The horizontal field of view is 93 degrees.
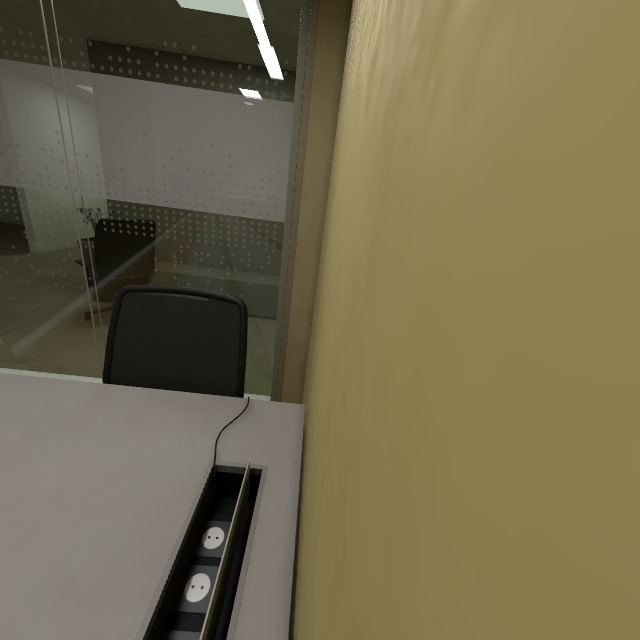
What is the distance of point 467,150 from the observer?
9.0cm

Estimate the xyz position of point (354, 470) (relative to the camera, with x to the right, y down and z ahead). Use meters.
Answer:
(0.022, 0.095, 0.192)

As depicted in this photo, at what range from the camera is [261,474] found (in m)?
0.792

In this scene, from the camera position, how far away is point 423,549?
0.288 ft

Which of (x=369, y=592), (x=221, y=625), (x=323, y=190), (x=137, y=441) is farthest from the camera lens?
(x=323, y=190)

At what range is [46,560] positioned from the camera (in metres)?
0.565

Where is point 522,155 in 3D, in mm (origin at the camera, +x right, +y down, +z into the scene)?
(43, -35, 64)

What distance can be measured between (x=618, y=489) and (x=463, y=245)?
64mm

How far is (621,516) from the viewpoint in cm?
3.8

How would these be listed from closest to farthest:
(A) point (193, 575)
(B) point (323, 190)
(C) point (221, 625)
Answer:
(C) point (221, 625)
(A) point (193, 575)
(B) point (323, 190)

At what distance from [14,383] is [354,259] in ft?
4.187

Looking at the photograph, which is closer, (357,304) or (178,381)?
(357,304)

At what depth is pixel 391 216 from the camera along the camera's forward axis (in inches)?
6.82

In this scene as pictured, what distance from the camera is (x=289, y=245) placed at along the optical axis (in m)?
1.763

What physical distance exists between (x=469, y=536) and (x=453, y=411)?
27 mm

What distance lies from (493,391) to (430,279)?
0.166 feet

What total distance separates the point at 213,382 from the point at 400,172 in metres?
1.103

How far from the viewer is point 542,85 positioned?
0.200ft

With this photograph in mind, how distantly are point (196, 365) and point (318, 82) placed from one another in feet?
4.721

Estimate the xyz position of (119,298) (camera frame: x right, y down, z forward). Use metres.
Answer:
(-0.715, -0.077, 1.079)

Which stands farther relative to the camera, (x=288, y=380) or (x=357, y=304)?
(x=288, y=380)

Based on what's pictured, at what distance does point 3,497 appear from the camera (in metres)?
0.659

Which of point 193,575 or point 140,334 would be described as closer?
point 193,575
